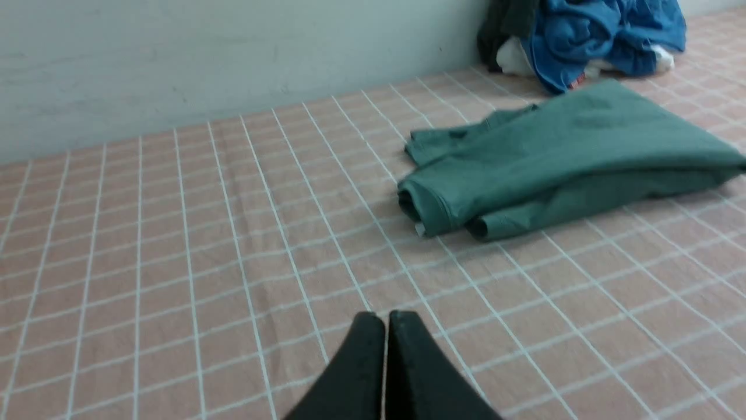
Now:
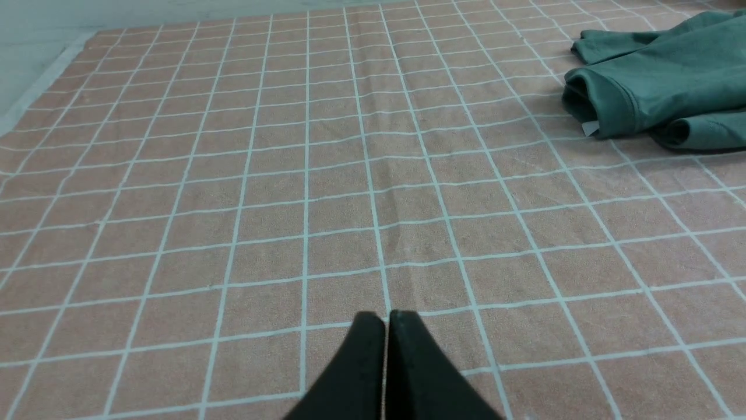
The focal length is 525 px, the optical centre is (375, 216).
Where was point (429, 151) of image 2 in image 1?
[298, 268]
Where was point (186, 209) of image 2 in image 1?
[86, 364]
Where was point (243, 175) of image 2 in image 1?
[136, 319]
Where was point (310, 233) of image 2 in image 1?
[203, 369]
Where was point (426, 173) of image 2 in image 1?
[297, 290]
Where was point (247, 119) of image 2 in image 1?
[131, 258]
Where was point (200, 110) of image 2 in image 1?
[84, 254]
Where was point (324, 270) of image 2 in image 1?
[220, 404]
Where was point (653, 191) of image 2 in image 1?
[469, 280]
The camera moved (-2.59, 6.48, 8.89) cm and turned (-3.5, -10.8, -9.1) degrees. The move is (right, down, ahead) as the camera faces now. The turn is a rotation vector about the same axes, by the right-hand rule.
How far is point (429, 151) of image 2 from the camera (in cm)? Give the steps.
Match in image 1: (298, 268)
Lens distortion: small
Corrected for the turn = (298, 268) rotated by (3.5, 10.8, 9.1) degrees = (393, 231)
Parallax in y = 231 - 151 = 80 px
Pixels from centre = 231 - 216 = 15 px
Depth = (focal length · move down - pixels from centre · move ahead) / parallax = (525 · 6.48 - 15 · 8.89) / 80 = (3402 - 133.35) / 80 = 3268.65 / 80 = 40.9 cm
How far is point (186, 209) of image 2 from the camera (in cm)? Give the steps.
Match in image 1: (86, 364)
Lens distortion: small
Corrected for the turn = (86, 364) rotated by (3.5, 10.8, 9.1) degrees = (191, 284)
Parallax in y = 284 - 209 = 75 px
Pixels from centre = 284 - 216 = 68 px
Depth = (focal length · move down - pixels from centre · move ahead) / parallax = (525 · 6.48 - 68 · 8.89) / 75 = (3402 - 604.52) / 75 = 2797.48 / 75 = 37.3 cm
